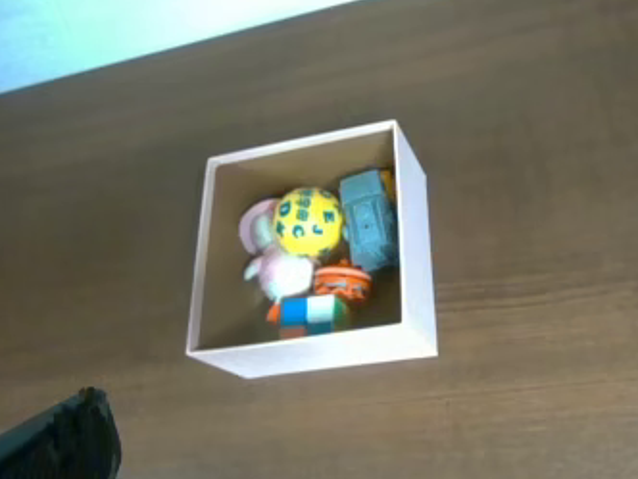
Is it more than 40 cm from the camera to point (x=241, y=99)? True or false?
true

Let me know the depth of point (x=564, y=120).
approx. 58.7 cm

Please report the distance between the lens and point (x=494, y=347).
approx. 53.2 cm

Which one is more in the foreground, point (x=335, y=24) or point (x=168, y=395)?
point (x=168, y=395)

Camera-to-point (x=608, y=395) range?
approx. 47.9 cm

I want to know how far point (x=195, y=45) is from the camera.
approx. 84.5 cm

